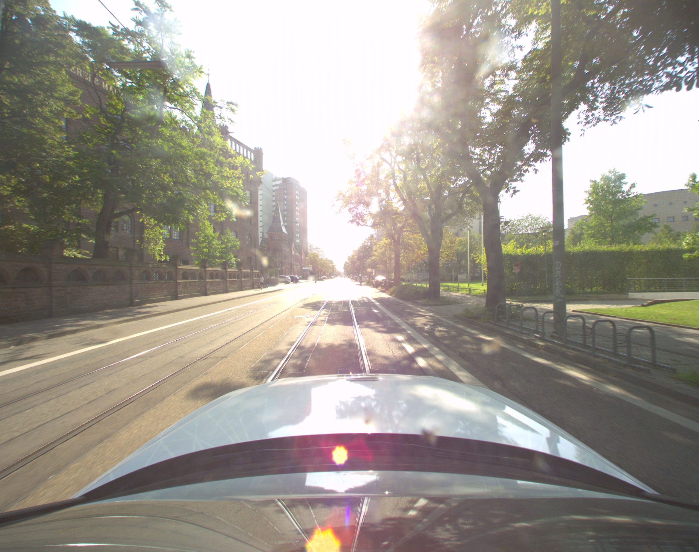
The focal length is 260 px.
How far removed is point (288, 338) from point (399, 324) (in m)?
3.48

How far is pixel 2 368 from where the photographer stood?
463cm

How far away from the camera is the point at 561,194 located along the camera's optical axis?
6.69 metres

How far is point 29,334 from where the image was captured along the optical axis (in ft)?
23.6

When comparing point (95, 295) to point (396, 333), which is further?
point (95, 295)

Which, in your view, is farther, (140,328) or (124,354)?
(140,328)

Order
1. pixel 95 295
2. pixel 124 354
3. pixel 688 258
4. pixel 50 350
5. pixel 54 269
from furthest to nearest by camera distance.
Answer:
pixel 688 258 → pixel 95 295 → pixel 54 269 → pixel 50 350 → pixel 124 354

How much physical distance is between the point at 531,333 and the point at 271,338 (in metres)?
6.66

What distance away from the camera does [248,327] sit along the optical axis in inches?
316

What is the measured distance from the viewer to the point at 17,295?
8.54 meters

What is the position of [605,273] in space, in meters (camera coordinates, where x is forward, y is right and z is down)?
(17.48, 16.74, -0.03)

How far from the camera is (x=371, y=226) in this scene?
24541 mm

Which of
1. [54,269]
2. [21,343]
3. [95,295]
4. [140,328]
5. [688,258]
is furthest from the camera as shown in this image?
[688,258]

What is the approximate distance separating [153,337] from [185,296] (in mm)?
12600

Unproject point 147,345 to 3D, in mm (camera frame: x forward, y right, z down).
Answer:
(5862, -4636, 1575)

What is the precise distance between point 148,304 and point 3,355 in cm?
933

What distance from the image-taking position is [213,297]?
19.2 metres

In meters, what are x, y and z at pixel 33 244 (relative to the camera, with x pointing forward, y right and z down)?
(14.61, -17.95, -1.68)

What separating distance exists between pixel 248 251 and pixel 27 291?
34837mm

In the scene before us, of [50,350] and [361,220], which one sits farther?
[361,220]

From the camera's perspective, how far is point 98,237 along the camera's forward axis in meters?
13.4

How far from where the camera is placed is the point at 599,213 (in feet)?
79.4

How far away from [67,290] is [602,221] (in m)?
38.2
